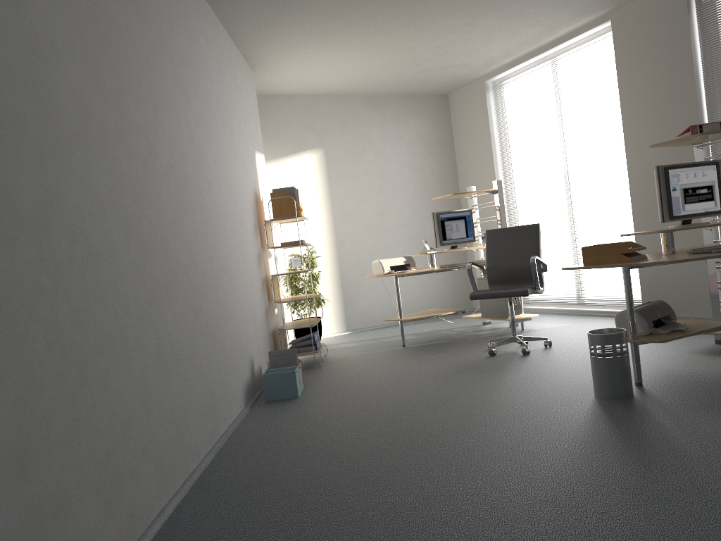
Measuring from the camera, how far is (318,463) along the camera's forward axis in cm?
302

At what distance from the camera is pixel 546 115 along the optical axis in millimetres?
7075

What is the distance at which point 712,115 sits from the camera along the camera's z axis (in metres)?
5.34

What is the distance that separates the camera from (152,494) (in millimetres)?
2509

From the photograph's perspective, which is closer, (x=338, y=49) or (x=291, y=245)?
(x=291, y=245)

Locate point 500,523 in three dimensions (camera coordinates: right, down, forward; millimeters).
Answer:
(482, 871, 2154)

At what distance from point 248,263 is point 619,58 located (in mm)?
4068

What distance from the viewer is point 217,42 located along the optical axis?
193 inches

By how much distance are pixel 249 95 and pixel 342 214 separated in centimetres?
218

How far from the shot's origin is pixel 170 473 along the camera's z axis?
108 inches

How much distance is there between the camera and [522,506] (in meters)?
2.26

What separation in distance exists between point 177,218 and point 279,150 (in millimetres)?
4378

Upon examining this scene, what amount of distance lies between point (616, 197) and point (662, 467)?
4562 mm

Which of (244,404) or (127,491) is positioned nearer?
(127,491)

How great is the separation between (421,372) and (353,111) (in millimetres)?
4233

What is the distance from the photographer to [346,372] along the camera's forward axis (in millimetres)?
5214

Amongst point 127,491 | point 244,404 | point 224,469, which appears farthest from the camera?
point 244,404

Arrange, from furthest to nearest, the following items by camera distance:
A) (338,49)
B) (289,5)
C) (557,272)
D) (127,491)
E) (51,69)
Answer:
(557,272)
(338,49)
(289,5)
(127,491)
(51,69)

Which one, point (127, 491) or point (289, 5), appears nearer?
point (127, 491)

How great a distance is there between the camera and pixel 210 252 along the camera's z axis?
12.7 feet

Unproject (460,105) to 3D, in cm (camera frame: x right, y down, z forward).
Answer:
(134, -221, 837)

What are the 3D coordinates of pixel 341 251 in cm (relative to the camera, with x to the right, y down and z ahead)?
(-23, -23, 783)

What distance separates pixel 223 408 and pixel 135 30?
6.99ft
